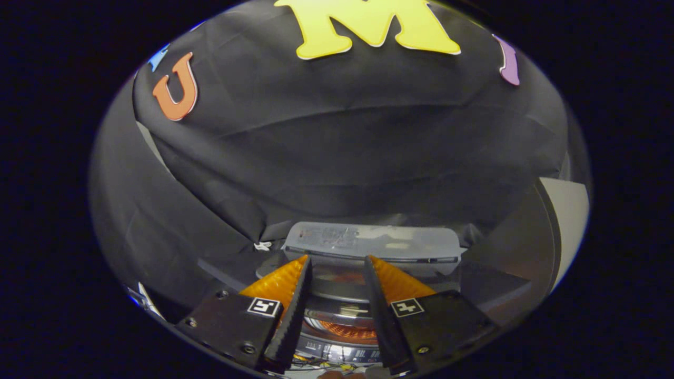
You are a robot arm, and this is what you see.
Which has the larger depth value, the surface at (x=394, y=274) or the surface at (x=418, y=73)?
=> The surface at (x=418, y=73).
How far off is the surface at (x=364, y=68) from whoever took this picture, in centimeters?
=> About 26.7 centimetres.
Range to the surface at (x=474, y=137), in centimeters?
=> About 37.4 centimetres.
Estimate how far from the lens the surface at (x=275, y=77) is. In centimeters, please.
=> About 28.9 centimetres.
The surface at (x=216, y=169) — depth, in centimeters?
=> About 60.4 centimetres.
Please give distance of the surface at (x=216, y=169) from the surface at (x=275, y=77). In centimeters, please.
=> About 55.1 centimetres.
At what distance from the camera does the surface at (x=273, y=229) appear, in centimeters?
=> About 105.5 centimetres.
